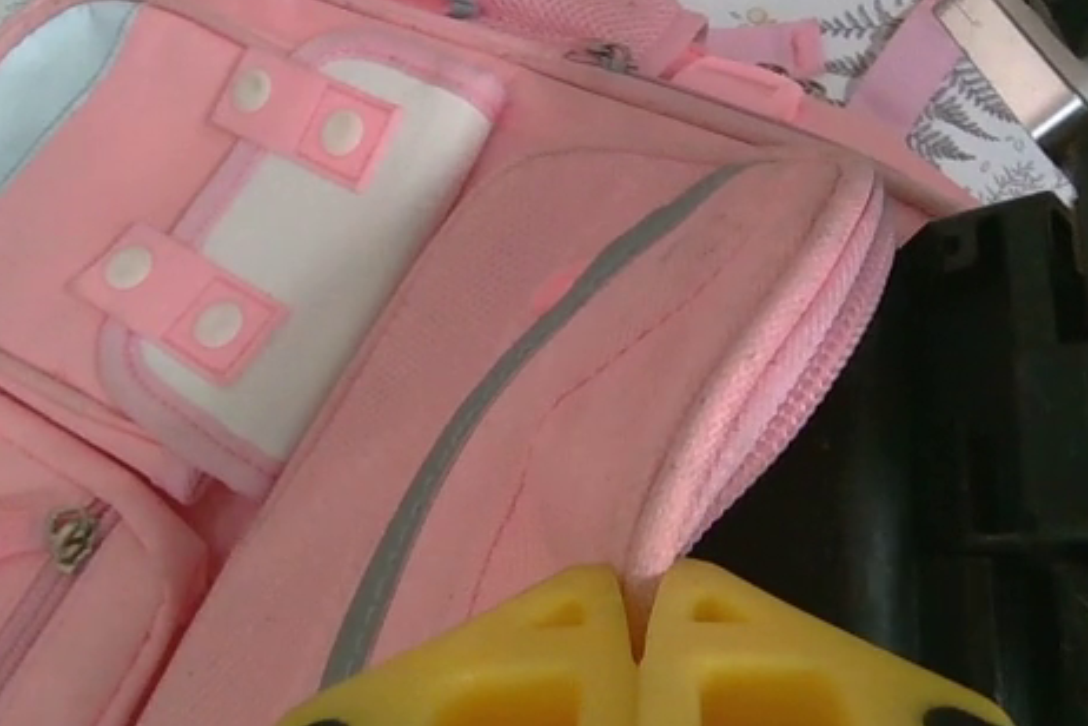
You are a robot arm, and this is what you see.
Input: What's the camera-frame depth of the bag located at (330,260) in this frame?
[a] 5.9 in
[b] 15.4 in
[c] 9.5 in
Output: c
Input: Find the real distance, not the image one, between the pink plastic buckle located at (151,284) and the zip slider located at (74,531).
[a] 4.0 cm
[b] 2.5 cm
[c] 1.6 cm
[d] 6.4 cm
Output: d
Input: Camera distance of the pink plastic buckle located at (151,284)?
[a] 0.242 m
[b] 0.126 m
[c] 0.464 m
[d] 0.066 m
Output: a
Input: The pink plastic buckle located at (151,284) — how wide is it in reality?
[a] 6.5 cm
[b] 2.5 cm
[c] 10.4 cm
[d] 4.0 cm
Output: b
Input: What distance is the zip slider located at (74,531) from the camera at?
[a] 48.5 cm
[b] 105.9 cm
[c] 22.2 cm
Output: c
